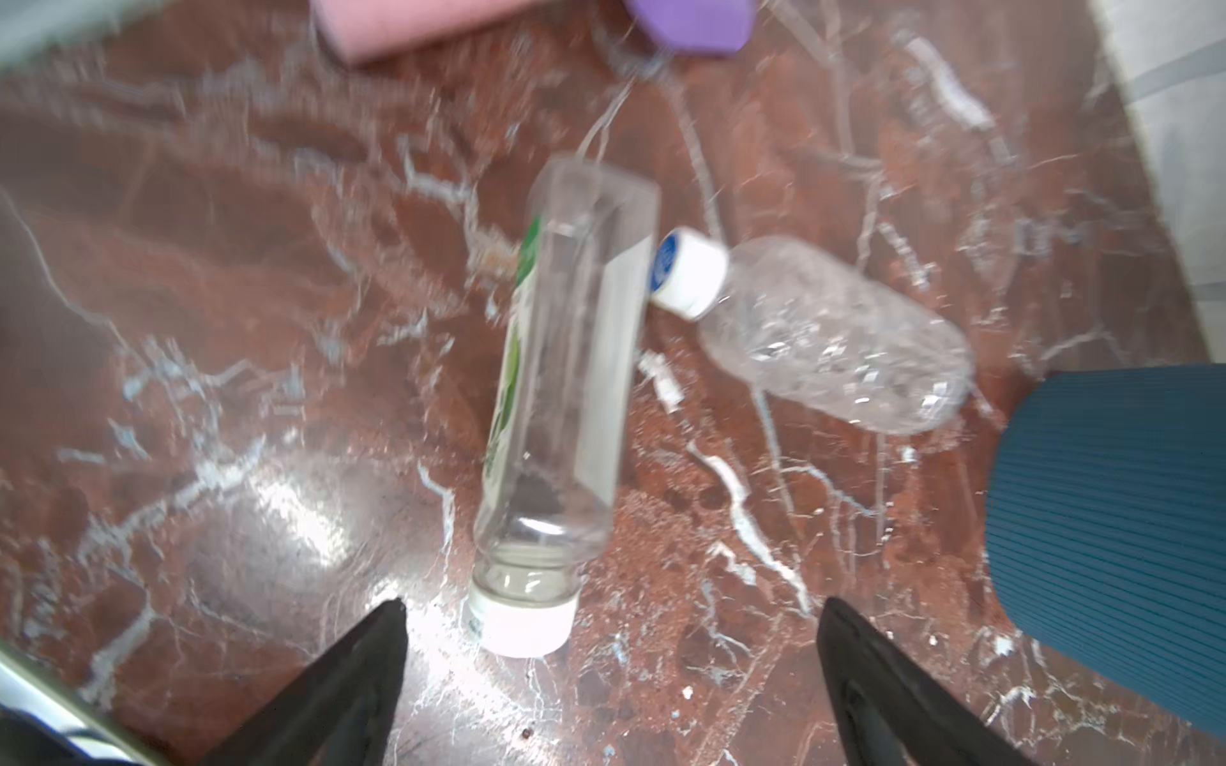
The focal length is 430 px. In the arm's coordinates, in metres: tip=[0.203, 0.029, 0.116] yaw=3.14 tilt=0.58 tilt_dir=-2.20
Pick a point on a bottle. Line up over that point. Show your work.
Bottle: pixel (551, 469)
Where the gripper would land: (559, 545)
Gap right in the image ≈ -0.002 m
Gap up in the image ≈ 0.024 m
Image right, in the arm's axes = (cos(yaw), sin(yaw)) = (cos(3.14), sin(3.14)) = (-1.000, 0.002)
Image up, in the arm's axes = (-sin(yaw), cos(yaw)) = (-0.002, -1.000)
Move = gap right × image right + gap up × image up = -0.002 × (-1.000, 0.002) + 0.024 × (-0.002, -1.000) = (0.002, -0.024) m
Target = tip + move = (0.203, 0.029) + (0.002, -0.024) = (0.205, 0.005) m
Length of the move = √(0.002² + (-0.024)²) = 0.024 m
Lined up before moving (within 0.02 m)? 0.024 ≥ 0.02, so no
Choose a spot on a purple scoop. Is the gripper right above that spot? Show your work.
Purple scoop: pixel (687, 25)
Where the gripper would land: (559, 545)
Gap right in the image ≈ 0.073 m
Gap up in the image ≈ 0.204 m
Image right, in the arm's axes = (cos(yaw), sin(yaw)) = (cos(3.14), sin(3.14)) = (-1.000, 0.002)
Image up, in the arm's axes = (-sin(yaw), cos(yaw)) = (-0.002, -1.000)
Move = gap right × image right + gap up × image up = 0.073 × (-1.000, 0.002) + 0.204 × (-0.002, -1.000) = (-0.073, -0.204) m
Target = tip + move = (0.203, 0.029) + (-0.073, -0.204) = (0.130, -0.175) m
Length of the move = √((-0.073)² + (-0.204)²) = 0.217 m
Lined up (within 0.02 m)? 0.217 ≥ 0.02, so no
